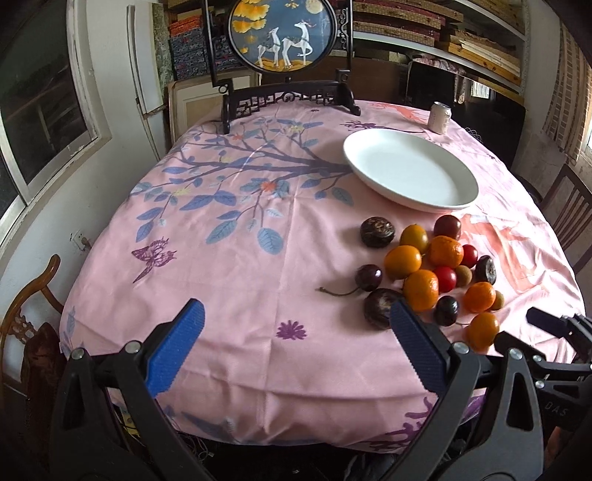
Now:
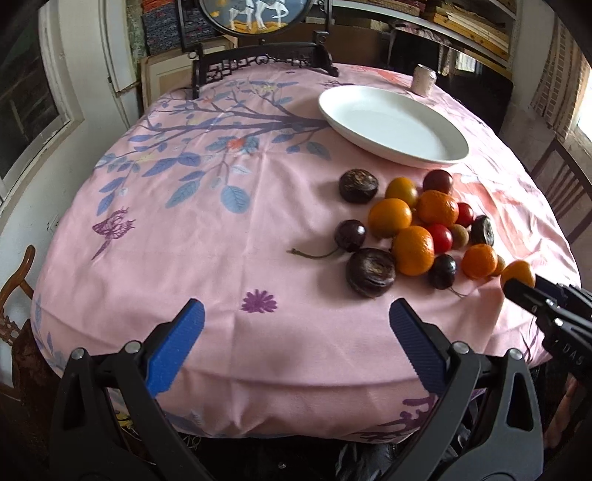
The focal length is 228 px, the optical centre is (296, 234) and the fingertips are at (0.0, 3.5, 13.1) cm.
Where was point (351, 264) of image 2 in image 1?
[368, 301]
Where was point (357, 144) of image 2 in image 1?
[377, 191]
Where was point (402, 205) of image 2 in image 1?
[413, 251]
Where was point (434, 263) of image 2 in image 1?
[438, 303]
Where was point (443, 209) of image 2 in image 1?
[449, 254]
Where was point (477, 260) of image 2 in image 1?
[477, 297]
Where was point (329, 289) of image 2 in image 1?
[349, 321]
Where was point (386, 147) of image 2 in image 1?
[403, 195]
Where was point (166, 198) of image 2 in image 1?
[206, 234]
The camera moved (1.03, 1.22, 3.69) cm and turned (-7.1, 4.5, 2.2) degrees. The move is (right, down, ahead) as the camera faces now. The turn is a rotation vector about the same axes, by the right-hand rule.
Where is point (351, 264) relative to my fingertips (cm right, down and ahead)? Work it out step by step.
Same point in image 1: (368, 301)
Lens distortion: small
With the camera's turn undone = (368, 301) rotated by (7.1, -4.5, -2.2) degrees = (349, 268)
Disparity in y = 268 - 264 = 4 px, too small to triangulate
Depth by eye ≈ 16.5 cm
Right of the camera ≈ 4.2 cm
Down from the camera ≈ 2.2 cm
Offset = (right, down, depth) - fingertips = (4.2, 2.2, 16.5) - (0.0, 3.5, 13.1) = (4.2, -1.3, 3.4) cm
If I closed now, would that point be between the fingertips? no
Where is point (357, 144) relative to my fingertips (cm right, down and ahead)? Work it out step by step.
Same point in image 1: (377, 191)
Lens distortion: too large to triangulate
Depth by eye ≈ 26.0 cm
Right of the camera ≈ 7.6 cm
Down from the camera ≈ -11.2 cm
Offset = (right, down, depth) - fingertips = (7.6, -11.2, 26.0) - (0.0, 3.5, 13.1) = (7.6, -14.7, 12.9) cm
If I closed now, would that point be between the fingertips? no
